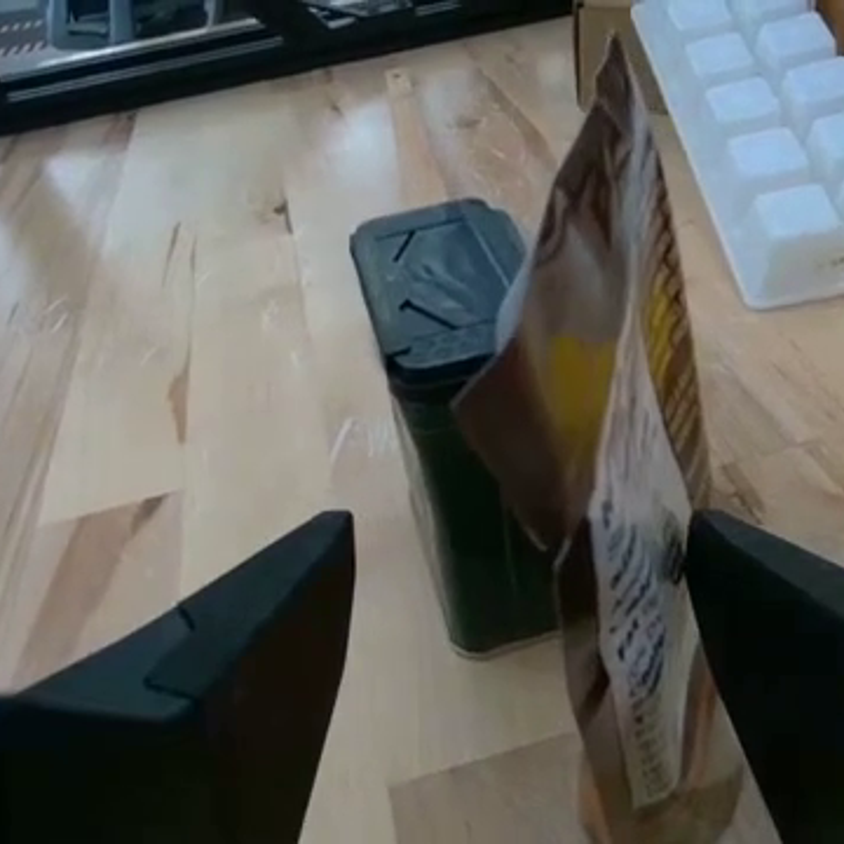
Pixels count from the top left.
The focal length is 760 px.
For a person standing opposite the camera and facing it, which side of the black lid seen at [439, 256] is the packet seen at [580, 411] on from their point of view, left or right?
Left
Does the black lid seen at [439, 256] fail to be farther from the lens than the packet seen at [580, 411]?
No
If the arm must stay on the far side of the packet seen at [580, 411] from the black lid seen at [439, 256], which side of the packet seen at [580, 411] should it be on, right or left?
Right
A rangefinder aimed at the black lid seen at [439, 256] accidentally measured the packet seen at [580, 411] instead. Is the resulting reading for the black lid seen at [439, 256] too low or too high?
Too low
